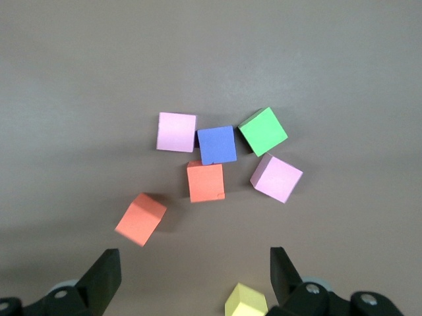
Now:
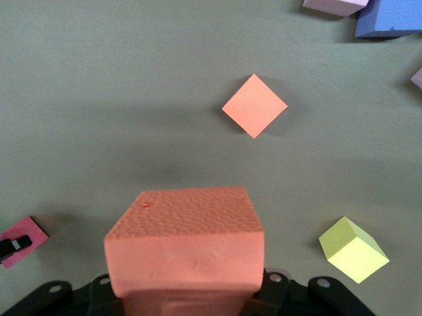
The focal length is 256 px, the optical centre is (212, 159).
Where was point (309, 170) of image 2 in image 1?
[201, 253]
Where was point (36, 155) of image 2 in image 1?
out of view
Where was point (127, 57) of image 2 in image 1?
[47, 194]
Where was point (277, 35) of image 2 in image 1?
[151, 164]
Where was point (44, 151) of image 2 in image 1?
out of view
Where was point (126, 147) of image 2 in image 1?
[57, 260]
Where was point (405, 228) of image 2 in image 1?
hidden
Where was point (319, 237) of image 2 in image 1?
[225, 304]
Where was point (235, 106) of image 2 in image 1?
[124, 226]
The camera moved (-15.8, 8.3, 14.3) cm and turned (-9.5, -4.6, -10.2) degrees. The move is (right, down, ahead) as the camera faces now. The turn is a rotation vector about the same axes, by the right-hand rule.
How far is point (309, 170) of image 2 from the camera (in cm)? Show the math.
Same point in image 1: (201, 253)
Lens distortion: small
Corrected for the turn = (201, 253) rotated by (9.5, 4.6, 10.2) degrees = (209, 206)
Parallax in x = 209 - 309 = -100 px
Pixels from centre = 209 - 212 = -3 px
Depth = (focal length · move right - pixels from centre · move ahead) / parallax = (256 · (-15.8) - (-3) · 14.3) / (-100) = (-4044.8 - (-42.9)) / (-100) = -4001.9 / (-100) = 40.0 cm
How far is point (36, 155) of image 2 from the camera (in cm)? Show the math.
Same point in image 1: out of view, so can't triangulate
Depth ≈ 46.1 cm
